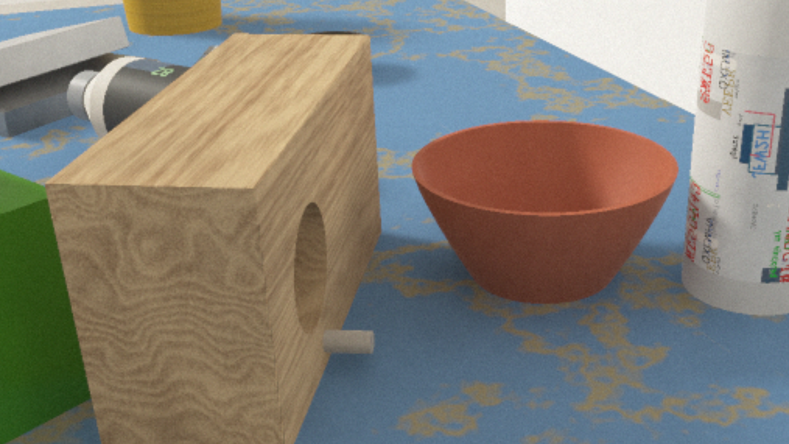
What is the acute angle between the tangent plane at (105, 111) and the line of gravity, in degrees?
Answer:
11°
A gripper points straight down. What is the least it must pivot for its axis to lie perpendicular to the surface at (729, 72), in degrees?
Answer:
90°
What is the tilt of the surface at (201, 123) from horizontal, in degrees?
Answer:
0°
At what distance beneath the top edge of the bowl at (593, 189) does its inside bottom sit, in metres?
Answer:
0.049 m
